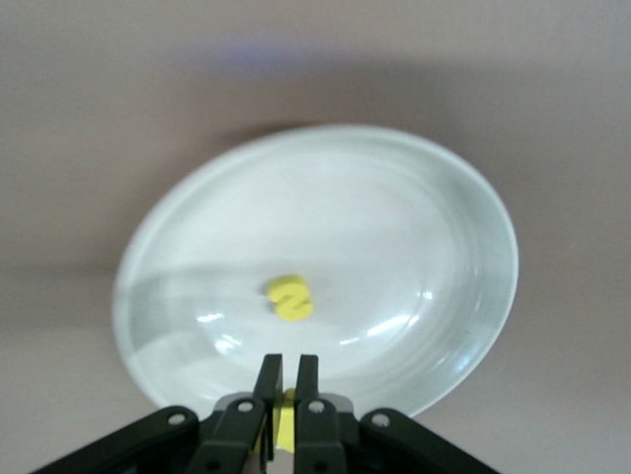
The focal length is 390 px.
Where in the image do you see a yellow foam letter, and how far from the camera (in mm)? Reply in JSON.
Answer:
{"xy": [283, 425], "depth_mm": 148}

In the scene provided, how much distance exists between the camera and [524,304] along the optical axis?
9.71 inches

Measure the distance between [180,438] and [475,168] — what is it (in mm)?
173

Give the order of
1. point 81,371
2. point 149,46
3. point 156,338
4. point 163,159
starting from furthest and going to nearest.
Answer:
point 81,371 > point 156,338 > point 163,159 > point 149,46

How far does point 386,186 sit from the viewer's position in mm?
183

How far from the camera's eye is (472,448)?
0.313 metres

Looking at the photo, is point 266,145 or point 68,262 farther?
point 68,262

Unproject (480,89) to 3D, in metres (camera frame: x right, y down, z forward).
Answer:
(0.075, -0.068, 0.176)

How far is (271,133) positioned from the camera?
0.562 ft

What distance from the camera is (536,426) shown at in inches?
12.33

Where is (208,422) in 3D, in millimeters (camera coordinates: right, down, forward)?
(-33, 57, 118)

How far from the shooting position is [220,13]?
0.483ft

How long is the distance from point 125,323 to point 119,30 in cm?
12.1

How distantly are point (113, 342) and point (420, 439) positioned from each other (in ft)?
0.580

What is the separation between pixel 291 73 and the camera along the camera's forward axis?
161 mm

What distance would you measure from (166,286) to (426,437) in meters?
0.131

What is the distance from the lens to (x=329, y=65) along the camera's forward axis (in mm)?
162

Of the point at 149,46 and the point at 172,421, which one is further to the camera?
the point at 149,46
